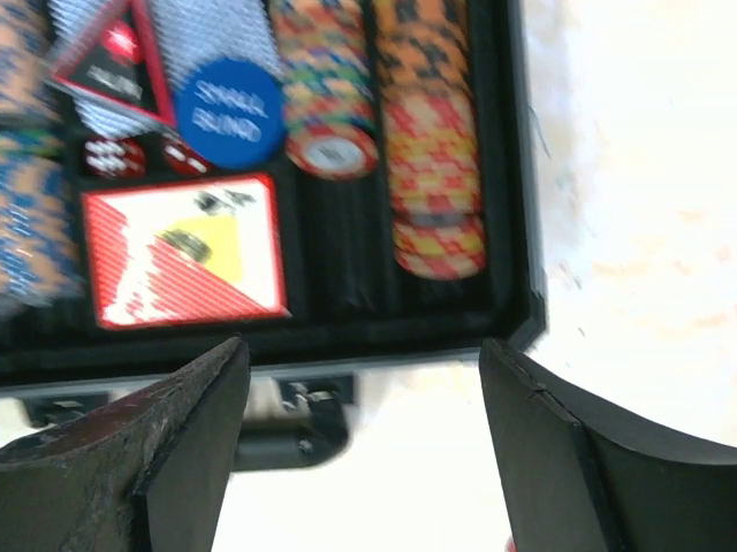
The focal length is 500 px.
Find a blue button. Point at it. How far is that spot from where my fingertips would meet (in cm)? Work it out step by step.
Where the fingertips would meet: pixel (367, 348), depth ≈ 14.9 cm
Blue button: pixel (228, 98), depth ≈ 22.4 cm
Ahead = object depth − fingertip depth = 22.4 − 14.9 = 7.5 cm
Right of the fingertips ≈ -6.5 cm
Down from the fingertips ≈ -10.2 cm
Straight-line distance = √(ahead² + right² + down²) = √(7.5² + (-6.5)² + (-10.2)²) = 14.2 cm
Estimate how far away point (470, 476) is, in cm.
26.5
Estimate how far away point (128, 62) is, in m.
0.219
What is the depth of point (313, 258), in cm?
24.0
